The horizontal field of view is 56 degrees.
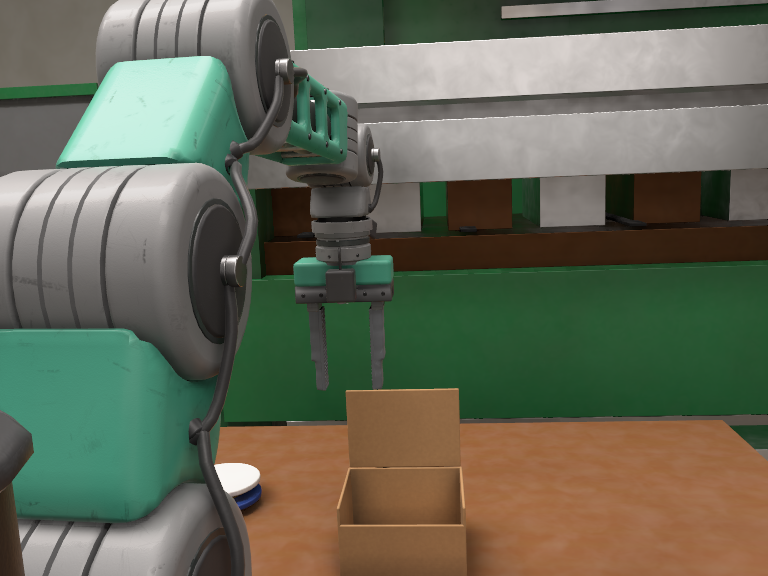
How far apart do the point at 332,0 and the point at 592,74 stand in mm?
1619

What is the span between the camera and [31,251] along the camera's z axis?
11.98 inches

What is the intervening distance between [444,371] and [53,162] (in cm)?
293.7

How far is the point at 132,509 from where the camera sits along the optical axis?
11.48 inches

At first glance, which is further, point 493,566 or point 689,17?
point 689,17

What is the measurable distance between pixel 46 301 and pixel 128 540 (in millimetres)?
105

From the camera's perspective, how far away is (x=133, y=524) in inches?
11.58

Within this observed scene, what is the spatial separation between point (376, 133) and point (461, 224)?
0.680m

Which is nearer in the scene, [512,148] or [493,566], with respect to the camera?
[493,566]

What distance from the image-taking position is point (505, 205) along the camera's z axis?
7.364 ft

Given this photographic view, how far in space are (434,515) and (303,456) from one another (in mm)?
380

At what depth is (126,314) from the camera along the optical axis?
300 millimetres

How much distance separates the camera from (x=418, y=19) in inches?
122.86

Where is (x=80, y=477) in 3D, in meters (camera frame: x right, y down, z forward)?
(-0.123, 0.077, 0.293)

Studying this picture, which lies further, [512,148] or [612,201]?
[612,201]

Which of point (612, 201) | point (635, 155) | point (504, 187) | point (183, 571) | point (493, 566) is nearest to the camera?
point (183, 571)

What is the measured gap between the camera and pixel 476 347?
6.803 ft

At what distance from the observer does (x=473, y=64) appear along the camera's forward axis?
1.806m

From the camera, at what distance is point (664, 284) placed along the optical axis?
2.004m

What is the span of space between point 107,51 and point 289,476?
100.4 cm

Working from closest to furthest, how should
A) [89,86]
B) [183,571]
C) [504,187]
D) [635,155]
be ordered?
[183,571] → [635,155] → [504,187] → [89,86]

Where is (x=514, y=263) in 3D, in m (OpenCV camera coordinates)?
(0.381, -0.072, 2.104)

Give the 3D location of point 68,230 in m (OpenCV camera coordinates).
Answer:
(-0.133, -0.024, 0.304)
